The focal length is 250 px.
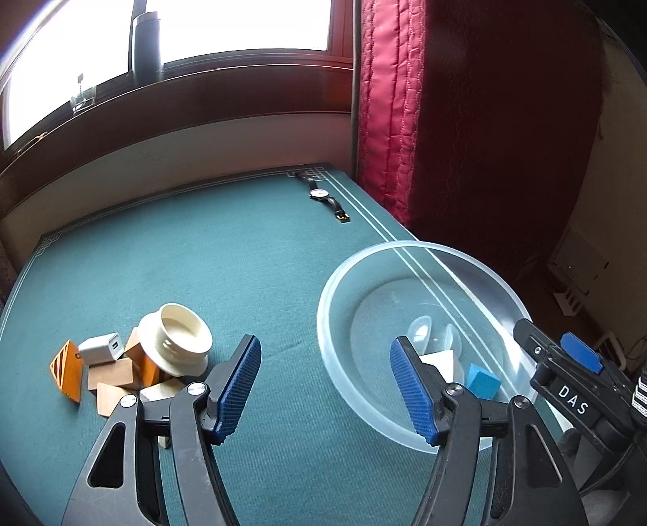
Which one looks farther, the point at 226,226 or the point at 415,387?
the point at 226,226

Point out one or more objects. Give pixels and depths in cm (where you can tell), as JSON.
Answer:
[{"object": "white charger", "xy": [101, 348]}, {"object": "cream spool", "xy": [180, 338]}, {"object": "clear plastic bowl", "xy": [338, 356]}, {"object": "dark bottle", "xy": [146, 41]}, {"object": "white wedge block", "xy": [441, 360], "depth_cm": 17.6}, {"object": "green table", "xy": [202, 263], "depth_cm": 27.7}]

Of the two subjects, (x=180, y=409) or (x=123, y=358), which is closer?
(x=180, y=409)

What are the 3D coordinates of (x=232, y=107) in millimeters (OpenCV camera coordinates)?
(-179, -326, 384)

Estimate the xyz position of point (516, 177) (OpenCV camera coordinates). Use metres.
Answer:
(0.428, -0.217, 0.402)

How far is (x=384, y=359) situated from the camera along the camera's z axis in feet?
0.672

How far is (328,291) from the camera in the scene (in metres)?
0.216

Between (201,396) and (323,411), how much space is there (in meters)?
0.126

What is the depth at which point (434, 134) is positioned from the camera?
0.968ft

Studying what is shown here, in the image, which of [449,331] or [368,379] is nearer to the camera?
[368,379]

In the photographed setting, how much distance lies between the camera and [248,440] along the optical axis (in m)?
0.147

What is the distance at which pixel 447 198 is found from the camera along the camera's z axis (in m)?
0.370

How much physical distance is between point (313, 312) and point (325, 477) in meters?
0.151

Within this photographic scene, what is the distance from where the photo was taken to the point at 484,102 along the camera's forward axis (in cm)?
26.5

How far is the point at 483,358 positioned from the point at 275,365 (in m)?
0.201

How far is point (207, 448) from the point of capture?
0.167 feet

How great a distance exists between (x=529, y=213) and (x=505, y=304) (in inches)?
21.09

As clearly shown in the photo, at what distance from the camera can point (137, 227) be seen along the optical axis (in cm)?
32.8
